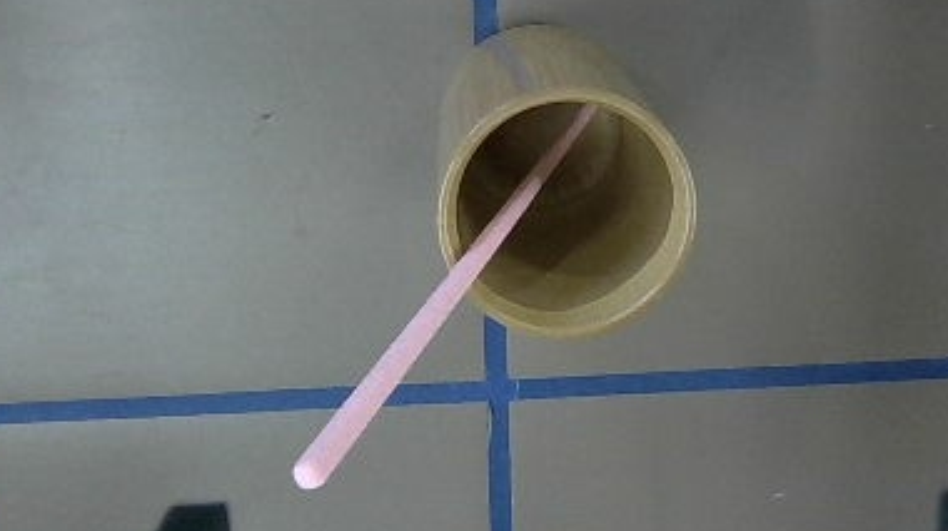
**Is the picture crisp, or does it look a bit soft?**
It looks a bit soft and grainy, without much fine detail.

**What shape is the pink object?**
It is a long, thin, straight rod with a rounded end.

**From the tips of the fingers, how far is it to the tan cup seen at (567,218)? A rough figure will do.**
301 mm

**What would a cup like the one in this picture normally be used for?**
Holding drinks

